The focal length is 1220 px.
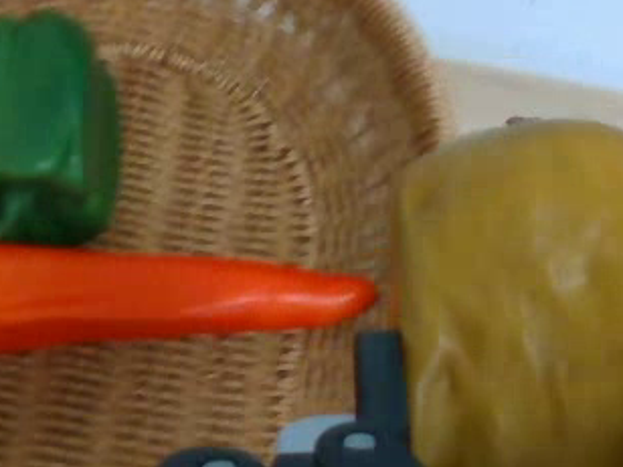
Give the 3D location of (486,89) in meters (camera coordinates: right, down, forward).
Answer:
(0.077, -0.064, 0.539)

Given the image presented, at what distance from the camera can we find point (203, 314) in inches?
17.98

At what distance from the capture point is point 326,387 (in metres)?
0.470

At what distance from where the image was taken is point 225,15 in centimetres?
51.4

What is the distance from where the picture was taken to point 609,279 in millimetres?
184

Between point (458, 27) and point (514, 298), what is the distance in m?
0.396

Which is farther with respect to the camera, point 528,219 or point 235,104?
point 235,104

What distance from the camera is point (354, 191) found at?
49.4 centimetres

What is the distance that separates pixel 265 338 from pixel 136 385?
0.173 ft

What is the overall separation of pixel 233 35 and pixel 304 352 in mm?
139

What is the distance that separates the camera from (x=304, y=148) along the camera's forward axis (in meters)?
0.508

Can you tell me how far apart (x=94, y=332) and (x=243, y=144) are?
0.105 m

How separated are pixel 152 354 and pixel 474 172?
29.8cm

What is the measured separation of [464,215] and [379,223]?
0.293 meters

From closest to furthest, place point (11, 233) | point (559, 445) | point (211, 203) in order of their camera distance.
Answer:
point (559, 445), point (11, 233), point (211, 203)

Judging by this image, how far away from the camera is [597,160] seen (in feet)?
0.636

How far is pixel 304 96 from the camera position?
0.510 meters

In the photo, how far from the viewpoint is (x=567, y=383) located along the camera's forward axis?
179 millimetres

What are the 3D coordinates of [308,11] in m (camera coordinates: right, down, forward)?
(-0.001, -0.090, 0.495)

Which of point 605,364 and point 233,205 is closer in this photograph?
point 605,364

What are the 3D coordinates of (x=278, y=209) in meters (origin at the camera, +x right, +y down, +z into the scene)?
(-0.014, -0.010, 0.501)

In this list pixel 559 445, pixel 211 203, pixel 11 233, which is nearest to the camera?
pixel 559 445

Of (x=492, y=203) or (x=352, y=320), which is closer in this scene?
(x=492, y=203)
